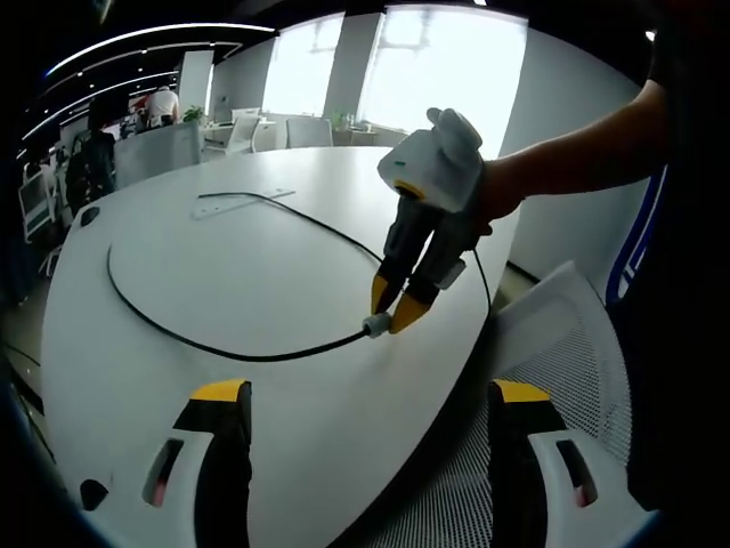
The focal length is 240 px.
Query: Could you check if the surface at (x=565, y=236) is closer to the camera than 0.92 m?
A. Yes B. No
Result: B
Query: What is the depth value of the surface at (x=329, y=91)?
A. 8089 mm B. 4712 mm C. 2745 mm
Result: C
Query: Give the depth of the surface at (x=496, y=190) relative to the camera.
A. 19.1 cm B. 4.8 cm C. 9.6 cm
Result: A
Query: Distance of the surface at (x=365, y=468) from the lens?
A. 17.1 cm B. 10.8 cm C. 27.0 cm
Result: A
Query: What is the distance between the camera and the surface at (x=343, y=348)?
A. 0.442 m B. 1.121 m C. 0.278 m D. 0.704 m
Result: C
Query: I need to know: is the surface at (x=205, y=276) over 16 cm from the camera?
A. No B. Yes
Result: B
